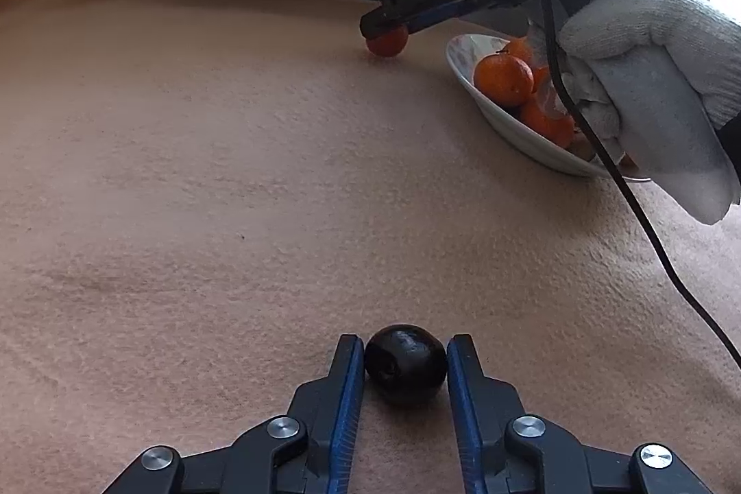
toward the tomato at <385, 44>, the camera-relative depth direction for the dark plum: farther
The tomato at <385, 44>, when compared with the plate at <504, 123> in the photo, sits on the left.
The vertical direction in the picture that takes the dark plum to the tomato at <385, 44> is up.
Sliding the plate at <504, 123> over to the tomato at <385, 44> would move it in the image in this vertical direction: up.
